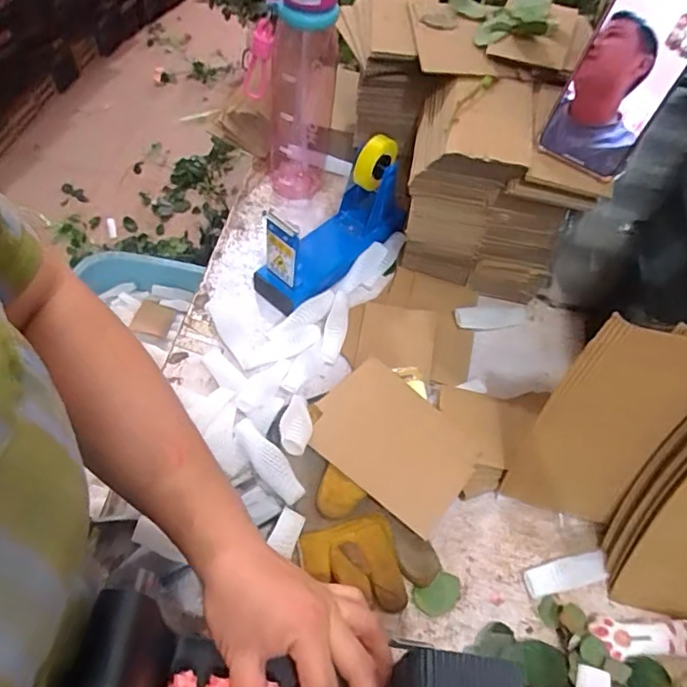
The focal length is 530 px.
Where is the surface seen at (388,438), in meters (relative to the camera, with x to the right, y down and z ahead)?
(0.041, 0.088, 0.491)

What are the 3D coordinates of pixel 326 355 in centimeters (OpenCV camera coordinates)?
(-1.8, 1.2, 55.5)

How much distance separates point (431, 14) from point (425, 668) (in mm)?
632

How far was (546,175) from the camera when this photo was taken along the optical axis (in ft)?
1.66

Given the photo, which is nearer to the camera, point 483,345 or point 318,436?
point 318,436

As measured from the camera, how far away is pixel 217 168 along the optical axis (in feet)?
6.63

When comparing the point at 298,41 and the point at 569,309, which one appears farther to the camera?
the point at 569,309

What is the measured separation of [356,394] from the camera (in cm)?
50.9

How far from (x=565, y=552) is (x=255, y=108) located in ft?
2.07

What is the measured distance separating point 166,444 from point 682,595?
1.447 ft

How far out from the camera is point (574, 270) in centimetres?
59.5

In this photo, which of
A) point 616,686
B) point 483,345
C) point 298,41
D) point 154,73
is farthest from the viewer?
point 154,73

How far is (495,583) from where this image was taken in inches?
18.07

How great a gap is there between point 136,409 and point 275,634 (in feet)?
0.52

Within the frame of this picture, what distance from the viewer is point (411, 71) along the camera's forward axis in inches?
22.93

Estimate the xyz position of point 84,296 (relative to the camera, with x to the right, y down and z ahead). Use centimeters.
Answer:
(-16.4, -2.9, 33.4)

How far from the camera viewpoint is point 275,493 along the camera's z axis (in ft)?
1.51

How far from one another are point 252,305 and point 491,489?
0.32 metres

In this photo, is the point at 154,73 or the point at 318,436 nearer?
the point at 318,436

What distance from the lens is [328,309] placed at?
58.7 centimetres

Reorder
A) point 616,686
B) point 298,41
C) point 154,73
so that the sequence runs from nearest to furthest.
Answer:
1. point 616,686
2. point 298,41
3. point 154,73

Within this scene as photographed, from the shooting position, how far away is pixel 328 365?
1.834ft

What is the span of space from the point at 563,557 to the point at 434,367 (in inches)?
8.32
